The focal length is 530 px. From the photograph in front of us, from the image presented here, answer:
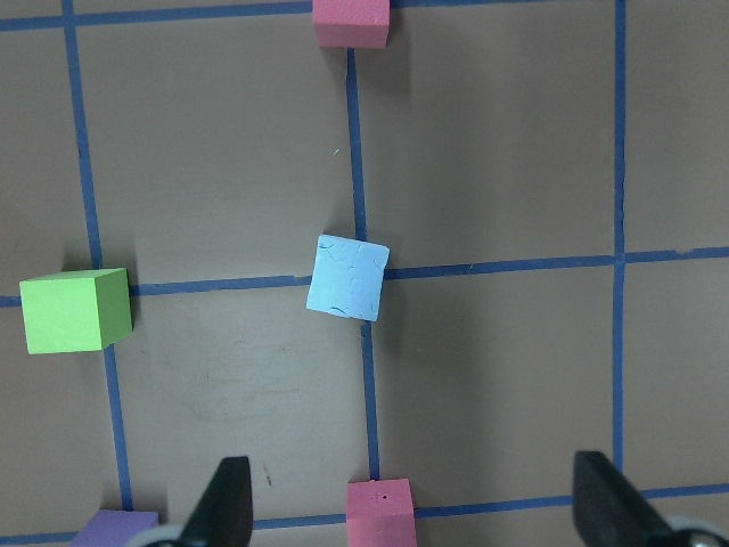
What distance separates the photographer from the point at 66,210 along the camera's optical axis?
1.557 ft

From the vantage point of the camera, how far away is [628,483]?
4.93 inches

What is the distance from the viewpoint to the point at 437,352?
19.71 inches

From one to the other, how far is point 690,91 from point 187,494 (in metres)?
0.602

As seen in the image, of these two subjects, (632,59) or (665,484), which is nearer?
(632,59)

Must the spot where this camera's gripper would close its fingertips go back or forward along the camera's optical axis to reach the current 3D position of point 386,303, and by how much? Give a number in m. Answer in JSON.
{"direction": "forward", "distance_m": 0.333}

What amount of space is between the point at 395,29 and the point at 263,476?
0.432 m

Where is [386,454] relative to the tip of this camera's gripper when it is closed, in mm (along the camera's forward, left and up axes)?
(351, -6, -115)

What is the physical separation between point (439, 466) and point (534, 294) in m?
0.191

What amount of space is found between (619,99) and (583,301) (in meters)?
0.186

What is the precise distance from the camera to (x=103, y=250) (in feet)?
1.574

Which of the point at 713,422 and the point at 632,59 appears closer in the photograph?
the point at 632,59

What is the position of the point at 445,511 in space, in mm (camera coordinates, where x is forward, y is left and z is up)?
(521, -77, -232)

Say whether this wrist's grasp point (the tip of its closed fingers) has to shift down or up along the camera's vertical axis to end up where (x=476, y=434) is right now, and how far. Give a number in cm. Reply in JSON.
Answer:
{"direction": "down", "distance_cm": 9.7}

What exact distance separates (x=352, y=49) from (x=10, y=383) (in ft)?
1.442

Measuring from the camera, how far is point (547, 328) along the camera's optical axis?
501 millimetres

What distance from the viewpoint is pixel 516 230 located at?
19.22 inches

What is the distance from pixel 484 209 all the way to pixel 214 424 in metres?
0.325

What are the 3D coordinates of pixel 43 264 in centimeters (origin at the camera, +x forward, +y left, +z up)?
(48.0, 29.4, 1.0)

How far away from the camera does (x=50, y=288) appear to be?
0.419 metres

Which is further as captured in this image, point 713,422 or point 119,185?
point 713,422

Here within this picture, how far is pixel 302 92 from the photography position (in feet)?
1.535

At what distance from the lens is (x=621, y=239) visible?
492 millimetres

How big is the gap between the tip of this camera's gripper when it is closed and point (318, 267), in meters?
0.279

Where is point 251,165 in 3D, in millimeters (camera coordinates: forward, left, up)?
(475, 104, 99)
